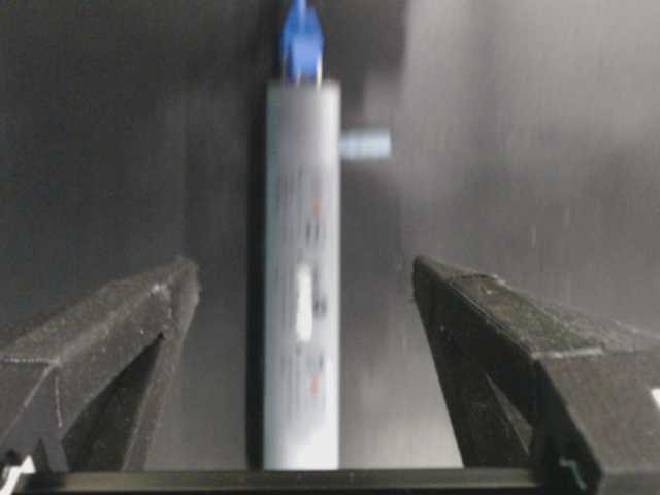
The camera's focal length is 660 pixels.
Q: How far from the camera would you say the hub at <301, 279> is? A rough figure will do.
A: 8 inches
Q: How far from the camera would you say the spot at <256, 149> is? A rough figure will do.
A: 9 inches
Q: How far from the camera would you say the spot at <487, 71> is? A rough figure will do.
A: 9 inches
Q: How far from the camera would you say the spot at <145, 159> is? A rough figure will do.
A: 9 inches
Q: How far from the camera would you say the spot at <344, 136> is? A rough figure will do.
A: 9 inches
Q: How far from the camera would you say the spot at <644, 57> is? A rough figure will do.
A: 9 inches
